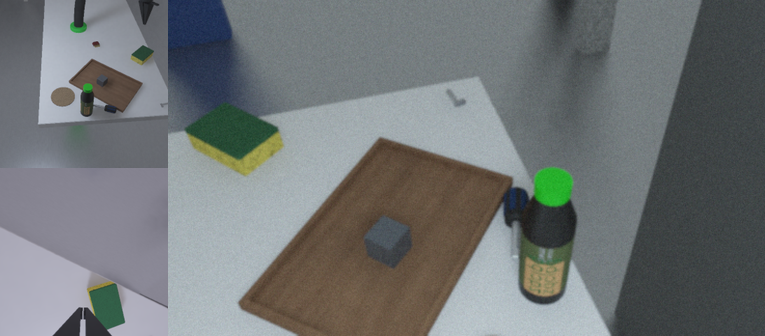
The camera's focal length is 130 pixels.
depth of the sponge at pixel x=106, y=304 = 256 millimetres.
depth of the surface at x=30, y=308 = 262 millimetres.
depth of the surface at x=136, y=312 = 300 millimetres.
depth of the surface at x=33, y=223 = 1031 millimetres.
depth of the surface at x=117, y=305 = 260 millimetres.
